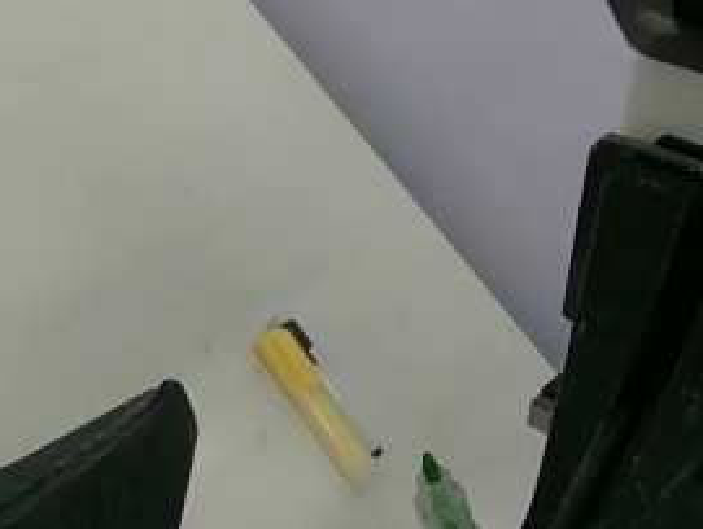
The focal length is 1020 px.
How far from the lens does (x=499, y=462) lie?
2.399 ft

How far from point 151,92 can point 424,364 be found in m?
0.268

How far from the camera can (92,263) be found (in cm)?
60.6

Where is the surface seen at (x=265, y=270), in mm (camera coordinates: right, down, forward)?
(-55, 5, 693)

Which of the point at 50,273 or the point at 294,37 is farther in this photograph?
the point at 294,37

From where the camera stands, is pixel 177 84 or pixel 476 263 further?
pixel 476 263

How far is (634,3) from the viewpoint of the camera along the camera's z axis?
0.205 metres

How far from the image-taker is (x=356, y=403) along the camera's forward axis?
0.675m

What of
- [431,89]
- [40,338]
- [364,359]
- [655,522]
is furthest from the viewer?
[431,89]

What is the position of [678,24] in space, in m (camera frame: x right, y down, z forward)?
(0.067, -0.049, 0.203)

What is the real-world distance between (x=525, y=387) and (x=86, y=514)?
0.713 m

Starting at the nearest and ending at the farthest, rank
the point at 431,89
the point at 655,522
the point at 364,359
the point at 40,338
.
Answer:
the point at 655,522 → the point at 40,338 → the point at 364,359 → the point at 431,89

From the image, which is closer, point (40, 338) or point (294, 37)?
point (40, 338)

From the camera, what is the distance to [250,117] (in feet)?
2.544

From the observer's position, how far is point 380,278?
0.767 meters

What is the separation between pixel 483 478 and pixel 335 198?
0.785 ft

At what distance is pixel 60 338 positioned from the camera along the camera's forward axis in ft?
1.852

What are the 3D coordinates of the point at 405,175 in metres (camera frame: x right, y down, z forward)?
(0.050, -0.079, 0.905)

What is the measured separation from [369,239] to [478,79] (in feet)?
0.565

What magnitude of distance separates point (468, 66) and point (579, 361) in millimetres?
645

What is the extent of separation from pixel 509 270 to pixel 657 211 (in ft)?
2.217

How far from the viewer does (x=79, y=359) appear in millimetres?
564

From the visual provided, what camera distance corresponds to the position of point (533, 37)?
2.637ft
